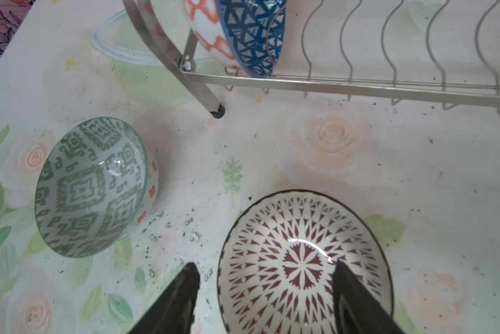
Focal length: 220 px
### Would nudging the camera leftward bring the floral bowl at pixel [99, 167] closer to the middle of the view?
yes

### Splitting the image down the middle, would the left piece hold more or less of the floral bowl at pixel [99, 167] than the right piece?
more

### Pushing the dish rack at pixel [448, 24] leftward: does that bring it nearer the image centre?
yes

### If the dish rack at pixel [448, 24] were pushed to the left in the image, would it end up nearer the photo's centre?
yes

